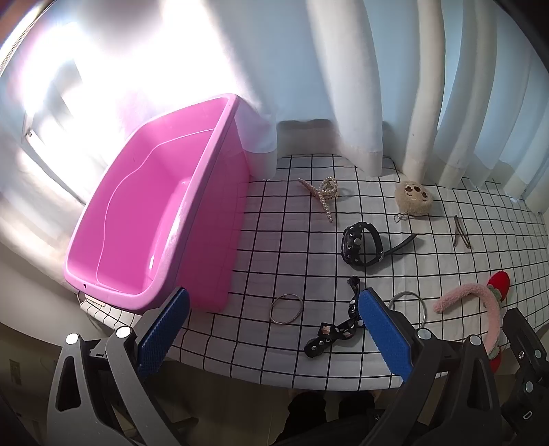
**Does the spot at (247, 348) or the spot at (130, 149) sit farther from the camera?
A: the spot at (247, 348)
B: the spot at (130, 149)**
B

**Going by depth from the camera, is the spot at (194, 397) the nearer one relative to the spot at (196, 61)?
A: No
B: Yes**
A

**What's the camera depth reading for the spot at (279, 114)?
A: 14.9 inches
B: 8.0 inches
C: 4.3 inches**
A

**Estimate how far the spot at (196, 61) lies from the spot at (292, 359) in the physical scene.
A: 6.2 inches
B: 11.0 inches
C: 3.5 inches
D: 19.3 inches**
D

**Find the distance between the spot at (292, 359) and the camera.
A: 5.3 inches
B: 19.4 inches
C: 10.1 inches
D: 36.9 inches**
C

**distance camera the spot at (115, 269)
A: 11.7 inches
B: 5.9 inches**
A

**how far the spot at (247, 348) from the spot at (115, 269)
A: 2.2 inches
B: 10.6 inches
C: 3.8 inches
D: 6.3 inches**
B

